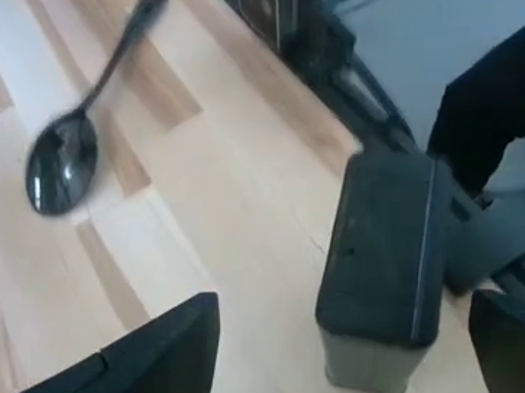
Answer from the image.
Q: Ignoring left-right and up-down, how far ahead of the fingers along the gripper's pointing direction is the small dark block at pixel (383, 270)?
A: around 1.3cm
